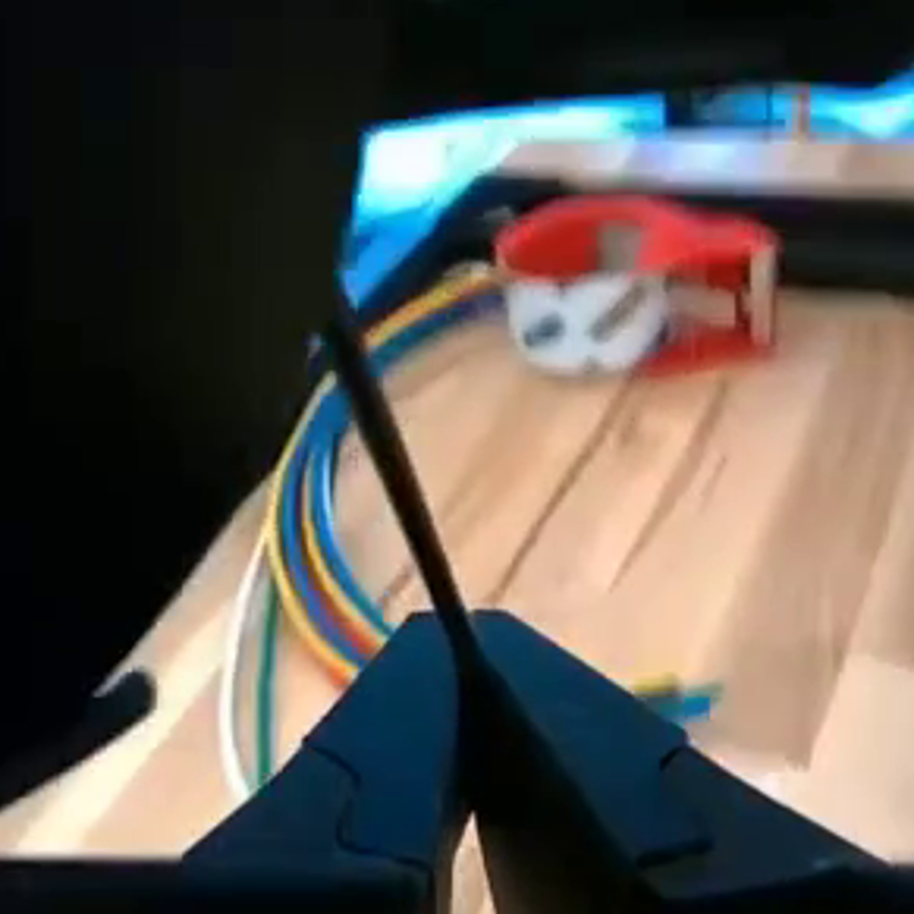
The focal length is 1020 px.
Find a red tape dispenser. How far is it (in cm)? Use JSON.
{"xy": [636, 274], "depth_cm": 47.5}
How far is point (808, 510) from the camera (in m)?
0.41
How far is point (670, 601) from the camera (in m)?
0.39
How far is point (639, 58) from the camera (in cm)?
7.6
